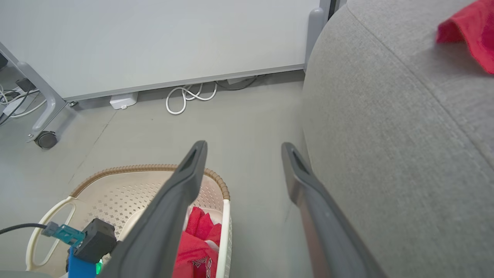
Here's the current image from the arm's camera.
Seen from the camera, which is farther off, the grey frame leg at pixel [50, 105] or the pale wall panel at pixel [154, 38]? the grey frame leg
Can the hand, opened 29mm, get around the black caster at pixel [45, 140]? No
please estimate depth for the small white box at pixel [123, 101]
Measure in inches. Estimated at 28.6in.
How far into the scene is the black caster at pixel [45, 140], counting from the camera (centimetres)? I'd estimate 62.7cm.
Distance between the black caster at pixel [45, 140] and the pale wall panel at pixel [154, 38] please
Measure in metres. Roughly 0.533m in a straight line.
